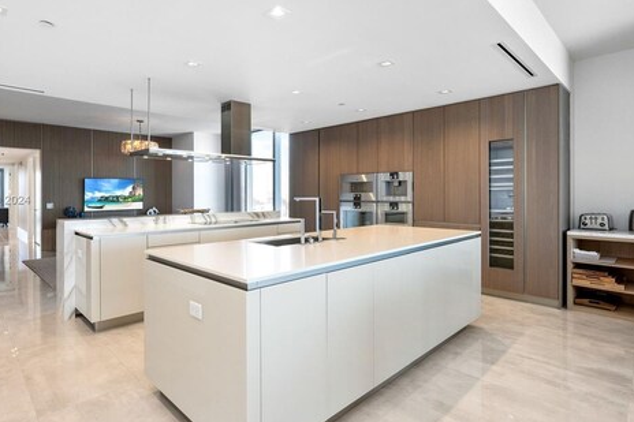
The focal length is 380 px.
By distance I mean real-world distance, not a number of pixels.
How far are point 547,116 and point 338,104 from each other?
2337 mm

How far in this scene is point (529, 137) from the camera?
437 centimetres

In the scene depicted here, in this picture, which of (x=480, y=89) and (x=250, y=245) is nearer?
(x=250, y=245)

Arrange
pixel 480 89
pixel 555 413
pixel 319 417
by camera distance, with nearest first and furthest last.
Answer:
pixel 319 417 → pixel 555 413 → pixel 480 89

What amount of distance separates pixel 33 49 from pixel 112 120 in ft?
15.8

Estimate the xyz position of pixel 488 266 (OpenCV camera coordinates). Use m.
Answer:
(2.06, 0.67, 4.77)

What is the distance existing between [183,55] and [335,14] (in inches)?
54.6

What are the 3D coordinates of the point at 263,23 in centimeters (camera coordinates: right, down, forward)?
(-37, -125, 247)

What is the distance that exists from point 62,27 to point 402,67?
271 centimetres

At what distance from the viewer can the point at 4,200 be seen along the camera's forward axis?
12.5 metres

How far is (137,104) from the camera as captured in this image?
15.3 feet

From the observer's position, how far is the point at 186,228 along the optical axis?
3.91 metres

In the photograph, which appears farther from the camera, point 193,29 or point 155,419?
point 193,29

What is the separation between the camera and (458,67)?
136 inches

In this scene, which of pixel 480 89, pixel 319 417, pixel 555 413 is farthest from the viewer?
pixel 480 89

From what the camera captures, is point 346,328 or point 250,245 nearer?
point 346,328

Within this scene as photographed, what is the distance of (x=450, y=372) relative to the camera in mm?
2717

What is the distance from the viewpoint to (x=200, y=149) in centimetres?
858

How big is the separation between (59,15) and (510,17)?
2941 mm

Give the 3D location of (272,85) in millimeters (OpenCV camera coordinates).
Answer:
(-485, -1340, 3951)

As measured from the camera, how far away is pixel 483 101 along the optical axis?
4.68 m

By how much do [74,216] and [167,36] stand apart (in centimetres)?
681

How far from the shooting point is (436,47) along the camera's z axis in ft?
9.71
